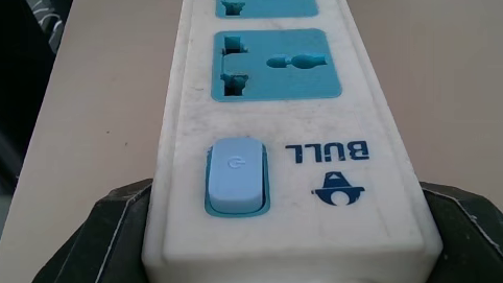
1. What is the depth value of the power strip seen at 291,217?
3.0 inches
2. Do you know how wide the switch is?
0.4 inches
